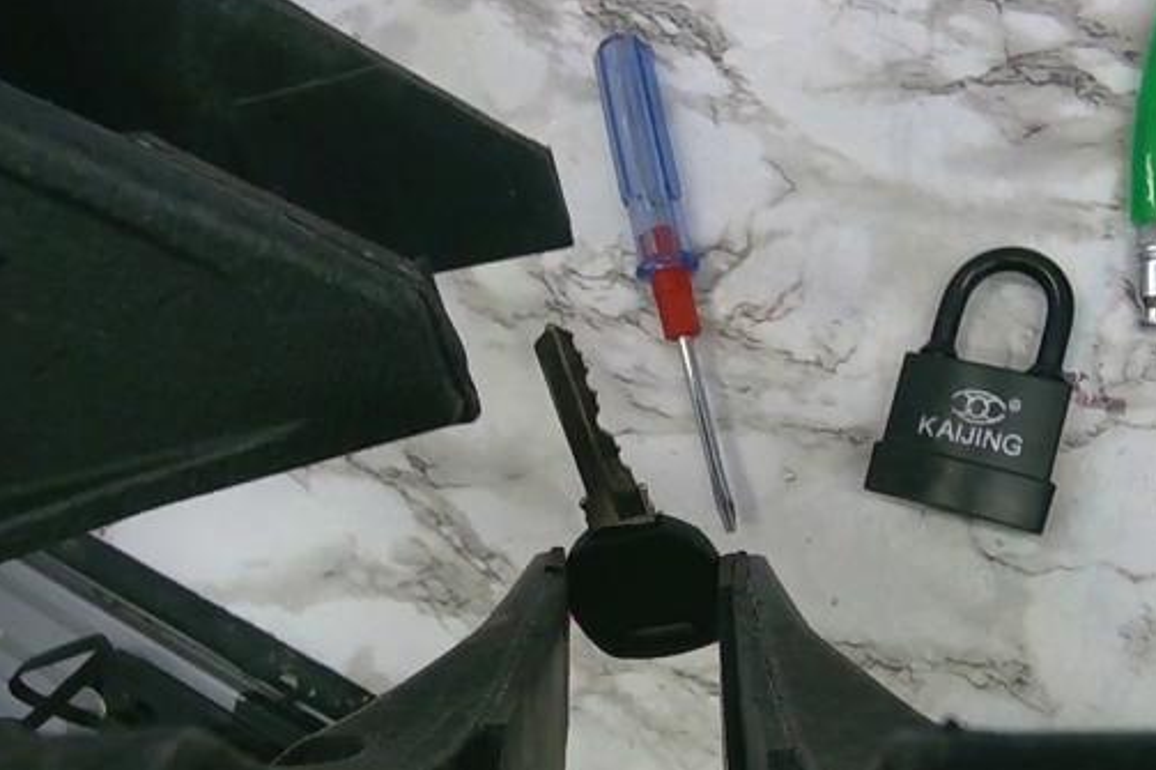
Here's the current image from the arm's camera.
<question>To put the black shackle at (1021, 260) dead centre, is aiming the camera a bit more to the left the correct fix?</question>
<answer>No.</answer>
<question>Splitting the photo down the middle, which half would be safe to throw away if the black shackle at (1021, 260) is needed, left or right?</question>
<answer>Left.</answer>
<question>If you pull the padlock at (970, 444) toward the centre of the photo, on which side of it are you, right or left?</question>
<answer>Left.</answer>
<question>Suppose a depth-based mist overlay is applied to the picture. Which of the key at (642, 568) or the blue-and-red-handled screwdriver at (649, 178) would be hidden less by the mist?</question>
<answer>The key.</answer>
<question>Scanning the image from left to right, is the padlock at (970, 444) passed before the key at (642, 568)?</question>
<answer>No.</answer>
